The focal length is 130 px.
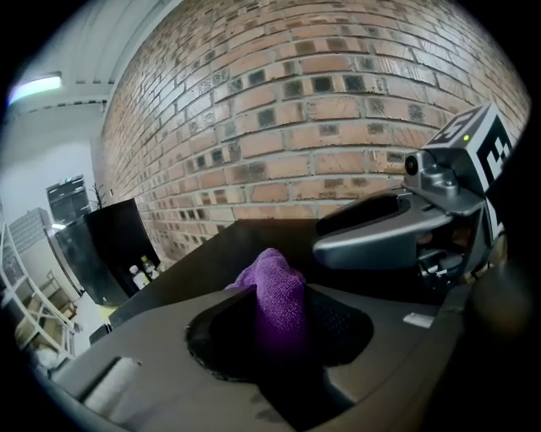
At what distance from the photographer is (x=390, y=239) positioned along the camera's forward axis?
2.28 inches

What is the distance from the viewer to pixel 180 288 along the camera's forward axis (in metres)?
0.136

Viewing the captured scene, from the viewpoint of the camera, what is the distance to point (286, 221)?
32.5 centimetres

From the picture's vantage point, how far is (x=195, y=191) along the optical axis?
0.417m

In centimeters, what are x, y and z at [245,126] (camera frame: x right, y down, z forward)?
(-7.5, -23.1, 28.3)

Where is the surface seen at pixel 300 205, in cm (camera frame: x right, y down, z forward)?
(6.6, -2.9, 32.0)

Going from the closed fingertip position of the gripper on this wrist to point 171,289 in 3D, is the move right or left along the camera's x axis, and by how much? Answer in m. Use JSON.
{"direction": "left", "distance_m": 0.151}

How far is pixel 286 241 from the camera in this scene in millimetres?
234

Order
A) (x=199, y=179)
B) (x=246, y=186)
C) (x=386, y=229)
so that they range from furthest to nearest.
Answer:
(x=199, y=179), (x=246, y=186), (x=386, y=229)

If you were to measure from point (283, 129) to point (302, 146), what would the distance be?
6.0cm

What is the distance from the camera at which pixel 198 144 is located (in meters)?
0.343

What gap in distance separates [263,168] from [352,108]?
253mm

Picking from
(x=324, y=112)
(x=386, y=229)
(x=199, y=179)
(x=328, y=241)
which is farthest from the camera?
(x=199, y=179)

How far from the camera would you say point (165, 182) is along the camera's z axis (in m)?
0.464

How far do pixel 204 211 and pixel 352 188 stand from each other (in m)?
0.475

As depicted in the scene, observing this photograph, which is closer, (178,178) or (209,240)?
(209,240)

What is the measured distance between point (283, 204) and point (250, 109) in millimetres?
264

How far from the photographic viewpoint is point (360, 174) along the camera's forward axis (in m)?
0.247

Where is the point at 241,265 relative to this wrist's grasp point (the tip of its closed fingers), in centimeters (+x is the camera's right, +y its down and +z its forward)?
(-5.8, 2.0, 7.2)

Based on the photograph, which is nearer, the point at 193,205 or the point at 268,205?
the point at 268,205

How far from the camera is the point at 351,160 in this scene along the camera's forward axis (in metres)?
0.244

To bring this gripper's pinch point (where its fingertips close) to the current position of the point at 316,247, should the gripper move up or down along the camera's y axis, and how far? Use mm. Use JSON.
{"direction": "up", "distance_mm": 29}

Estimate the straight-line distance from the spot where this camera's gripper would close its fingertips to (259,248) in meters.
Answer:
0.117

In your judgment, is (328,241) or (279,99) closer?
(328,241)

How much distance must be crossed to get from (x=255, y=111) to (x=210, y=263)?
1.147 ft

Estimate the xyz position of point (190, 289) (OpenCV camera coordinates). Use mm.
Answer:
(-111, 97, 137)

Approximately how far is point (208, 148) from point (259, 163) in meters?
0.182
